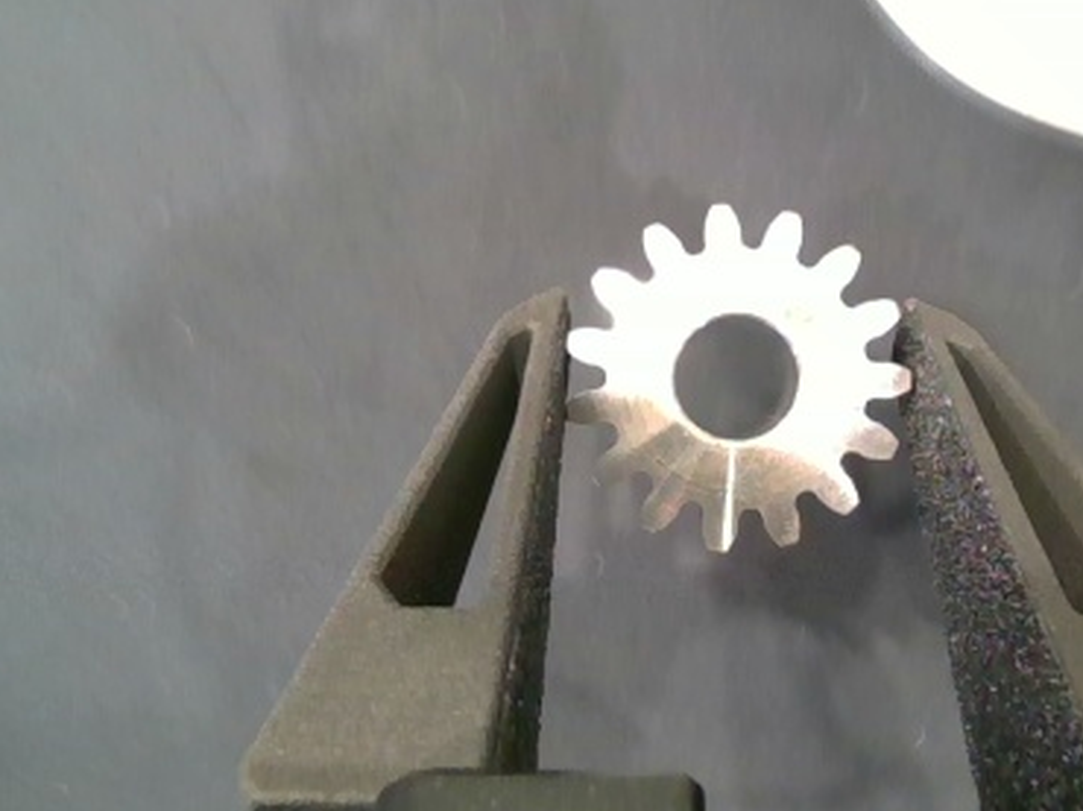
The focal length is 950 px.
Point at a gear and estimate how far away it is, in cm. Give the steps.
Location: (733, 475)
Edge pixels: (644, 248), (841, 510)
Span in pixels = sqrt((841 - 644)**2 + (510 - 248)**2) = 328 px
True span ~ 3.9 cm
Depth = focal length * true span / span in pixels = 950 * 3.9 / 328 = 11.3 cm
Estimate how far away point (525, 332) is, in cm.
10.8
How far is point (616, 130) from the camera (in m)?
0.190
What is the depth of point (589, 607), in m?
0.185
